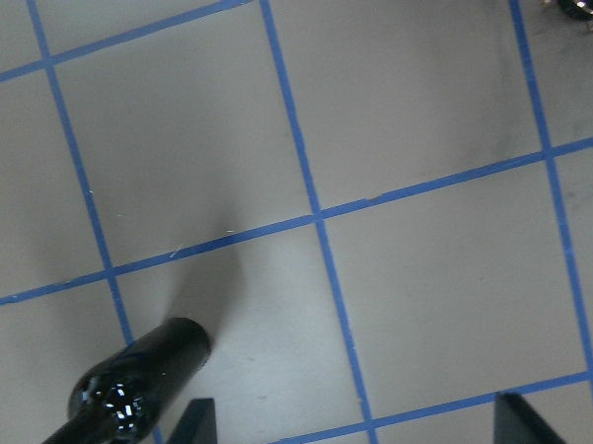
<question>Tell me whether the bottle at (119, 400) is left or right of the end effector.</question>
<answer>left</answer>
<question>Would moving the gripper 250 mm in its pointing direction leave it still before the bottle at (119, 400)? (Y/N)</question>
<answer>N</answer>
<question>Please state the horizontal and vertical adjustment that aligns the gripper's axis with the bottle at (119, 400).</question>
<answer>left by 160 mm, then down by 79 mm</answer>
